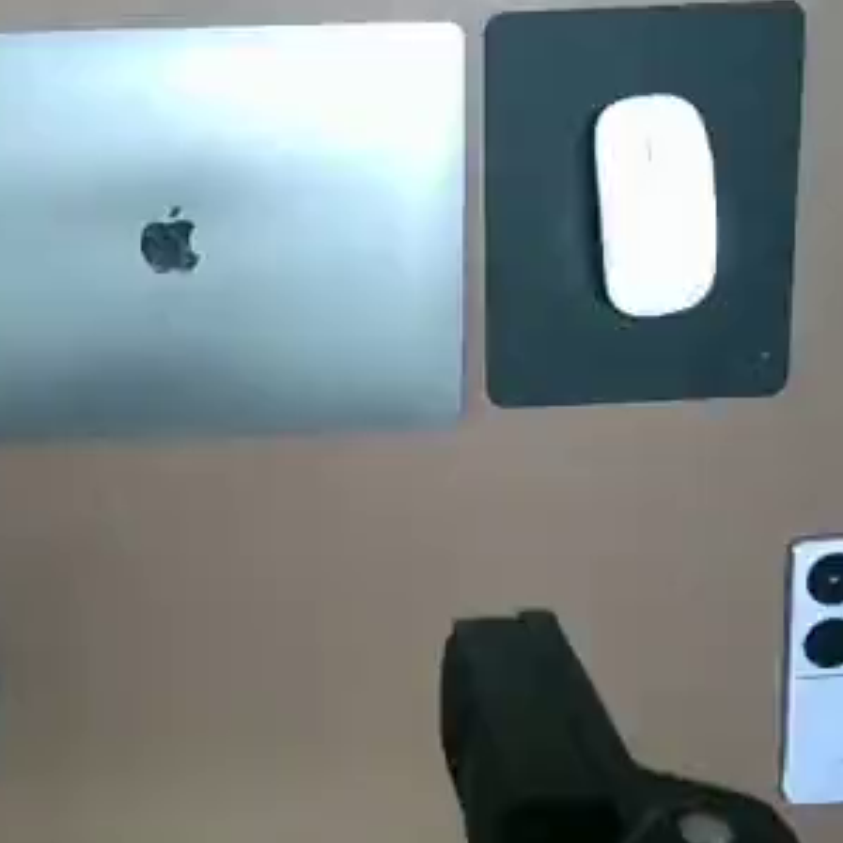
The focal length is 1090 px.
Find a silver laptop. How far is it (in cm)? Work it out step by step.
Pixel: (148, 229)
Opposite edges: (159, 32), (169, 432)
Size in the image = √((169 - 159)² + (432 - 32)²) = 400 px
Actual size ≈ 21.0 cm
Distance = focal length · actual size / size in the image = 1090 · 21.0 / 400 = 57.2 cm
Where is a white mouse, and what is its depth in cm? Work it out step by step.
Pixel: (655, 159)
Opposite edges: (648, 94), (665, 313)
Size in the image = √((665 - 648)² + (313 - 94)²) = 220 px
Actual size ≈ 11.2 cm
Distance = focal length · actual size / size in the image = 1090 · 11.2 / 220 = 55.5 cm
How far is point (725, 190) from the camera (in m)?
0.568
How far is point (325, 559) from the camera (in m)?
0.609
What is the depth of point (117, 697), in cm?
62.6
